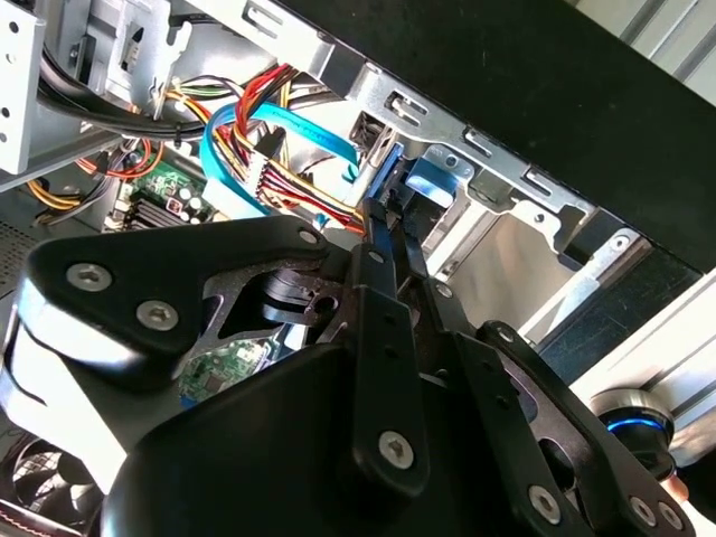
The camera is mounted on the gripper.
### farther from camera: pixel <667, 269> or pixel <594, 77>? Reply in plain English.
Between pixel <667, 269> and pixel <594, 77>, the more distant from the lens is pixel <667, 269>.

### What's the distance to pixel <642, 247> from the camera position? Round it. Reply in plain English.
Measured from the camera, pixel <642, 247> is 0.14 metres away.

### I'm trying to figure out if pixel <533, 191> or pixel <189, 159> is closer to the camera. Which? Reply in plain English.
Of pixel <533, 191> and pixel <189, 159>, the shallower in depth is pixel <533, 191>.

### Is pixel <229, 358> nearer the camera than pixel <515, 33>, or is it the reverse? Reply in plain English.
Of pixel <229, 358> and pixel <515, 33>, nearest the camera position is pixel <515, 33>.

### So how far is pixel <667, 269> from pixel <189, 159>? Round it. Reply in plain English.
The actual distance between pixel <667, 269> and pixel <189, 159> is close to 0.30 metres.

